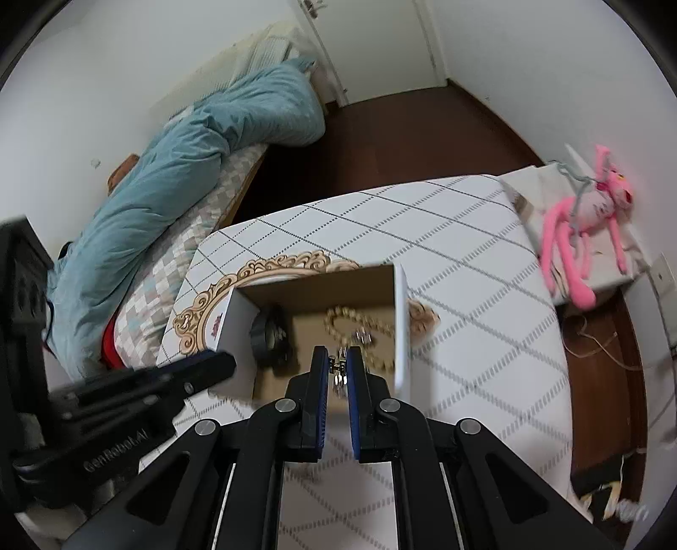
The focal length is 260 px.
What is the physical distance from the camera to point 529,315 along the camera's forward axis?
0.21 m

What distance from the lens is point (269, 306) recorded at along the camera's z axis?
0.28 metres

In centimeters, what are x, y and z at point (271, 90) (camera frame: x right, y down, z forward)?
(-30.6, -91.7, 93.1)

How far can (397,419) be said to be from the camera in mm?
68

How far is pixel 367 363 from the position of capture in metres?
0.24

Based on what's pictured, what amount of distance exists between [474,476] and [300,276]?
0.719 feet

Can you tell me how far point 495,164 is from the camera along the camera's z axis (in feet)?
3.04

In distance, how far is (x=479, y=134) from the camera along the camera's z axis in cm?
106.8

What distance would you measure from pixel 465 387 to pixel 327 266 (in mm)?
216

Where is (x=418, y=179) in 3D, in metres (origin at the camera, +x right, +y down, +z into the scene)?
(0.354, -0.471, 1.028)

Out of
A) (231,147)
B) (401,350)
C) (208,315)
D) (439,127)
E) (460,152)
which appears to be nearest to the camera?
(401,350)

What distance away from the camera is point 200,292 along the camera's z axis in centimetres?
40.6

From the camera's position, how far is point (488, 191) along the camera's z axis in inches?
11.92

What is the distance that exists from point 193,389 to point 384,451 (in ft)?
0.36

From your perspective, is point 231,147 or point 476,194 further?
point 231,147

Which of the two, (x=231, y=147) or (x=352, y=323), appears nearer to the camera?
(x=352, y=323)

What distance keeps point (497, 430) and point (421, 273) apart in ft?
0.60

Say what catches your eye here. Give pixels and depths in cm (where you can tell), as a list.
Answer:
- small silver earring (337, 367)
- bracelet (360, 326)
- band (265, 339)
- teal duvet (191, 161): 49.4 cm
- box (400, 322): 18.3 cm
- pink plush toy (593, 212)
